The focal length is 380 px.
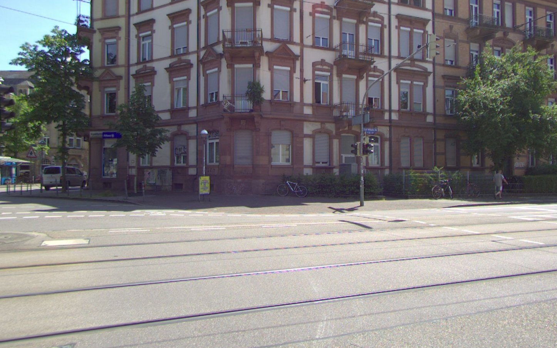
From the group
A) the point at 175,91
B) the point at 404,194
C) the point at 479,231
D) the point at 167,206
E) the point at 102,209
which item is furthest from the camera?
the point at 175,91

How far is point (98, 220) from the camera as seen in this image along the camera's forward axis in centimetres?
1210

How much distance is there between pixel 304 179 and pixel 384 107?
863 centimetres

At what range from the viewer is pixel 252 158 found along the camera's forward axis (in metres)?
22.4

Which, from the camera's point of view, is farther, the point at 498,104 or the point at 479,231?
the point at 498,104

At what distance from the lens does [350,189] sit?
21.5 metres

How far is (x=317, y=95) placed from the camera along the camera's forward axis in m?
26.9

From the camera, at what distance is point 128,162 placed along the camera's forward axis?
27.5 meters

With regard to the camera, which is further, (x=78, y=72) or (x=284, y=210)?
(x=78, y=72)

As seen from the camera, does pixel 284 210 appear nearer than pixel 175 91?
Yes

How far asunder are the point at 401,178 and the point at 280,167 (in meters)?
7.00

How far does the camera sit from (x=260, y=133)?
2247 centimetres

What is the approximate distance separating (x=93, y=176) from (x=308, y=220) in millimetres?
21779

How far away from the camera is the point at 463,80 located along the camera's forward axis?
24557mm

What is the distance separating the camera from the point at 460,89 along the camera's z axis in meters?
24.7

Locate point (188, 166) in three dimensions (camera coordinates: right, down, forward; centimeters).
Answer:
(-599, -45, 2483)

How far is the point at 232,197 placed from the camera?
21198 mm

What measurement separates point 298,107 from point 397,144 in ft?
25.8

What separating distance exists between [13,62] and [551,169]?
4026 centimetres

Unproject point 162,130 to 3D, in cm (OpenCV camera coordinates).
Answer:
(-814, -294, 2595)

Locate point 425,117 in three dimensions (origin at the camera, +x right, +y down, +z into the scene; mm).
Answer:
(10430, -3862, 27737)

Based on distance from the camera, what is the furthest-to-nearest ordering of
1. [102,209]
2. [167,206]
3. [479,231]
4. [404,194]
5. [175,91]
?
[175,91], [404,194], [167,206], [102,209], [479,231]

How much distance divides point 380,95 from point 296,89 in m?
6.46
